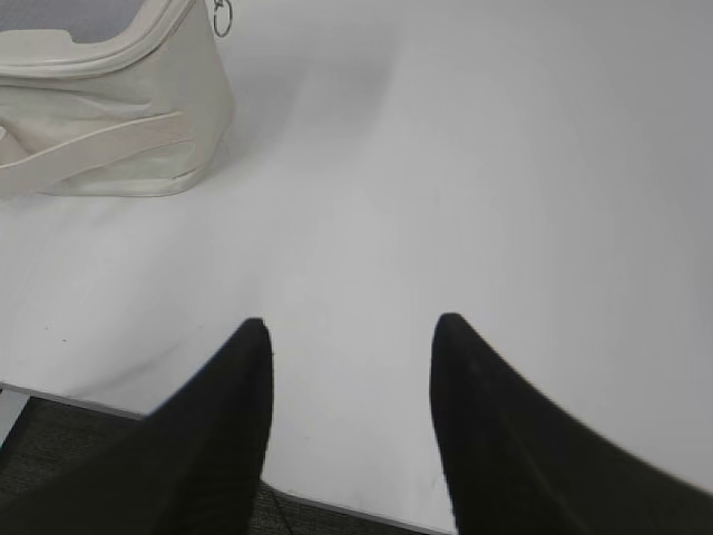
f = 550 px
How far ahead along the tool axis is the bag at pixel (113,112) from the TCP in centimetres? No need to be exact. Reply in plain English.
The remaining forward travel before the fingers are even with the bag at pixel (113,112) is 30 centimeters.

